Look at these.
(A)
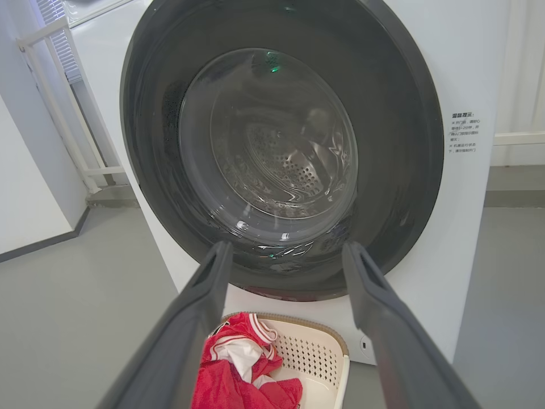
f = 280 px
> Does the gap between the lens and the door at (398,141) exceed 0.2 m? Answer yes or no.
Yes
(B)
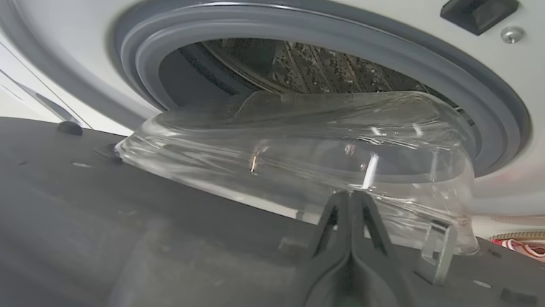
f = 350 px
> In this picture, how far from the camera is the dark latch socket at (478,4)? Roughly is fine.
0.12 m
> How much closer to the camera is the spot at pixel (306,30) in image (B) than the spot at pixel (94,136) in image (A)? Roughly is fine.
1.49 m
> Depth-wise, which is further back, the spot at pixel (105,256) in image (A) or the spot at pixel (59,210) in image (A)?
The spot at pixel (59,210) in image (A)
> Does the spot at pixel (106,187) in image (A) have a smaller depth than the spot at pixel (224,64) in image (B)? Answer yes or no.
No
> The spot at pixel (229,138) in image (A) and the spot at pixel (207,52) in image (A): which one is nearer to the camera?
The spot at pixel (207,52) in image (A)
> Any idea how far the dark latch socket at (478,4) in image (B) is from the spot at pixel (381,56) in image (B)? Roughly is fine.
0.05 m
